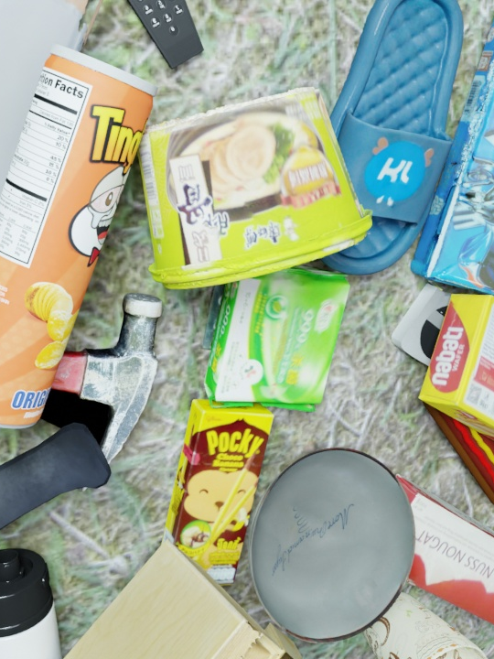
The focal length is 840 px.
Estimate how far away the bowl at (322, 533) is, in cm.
67.6
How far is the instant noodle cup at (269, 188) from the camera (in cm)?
52.7
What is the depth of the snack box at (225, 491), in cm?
65.0
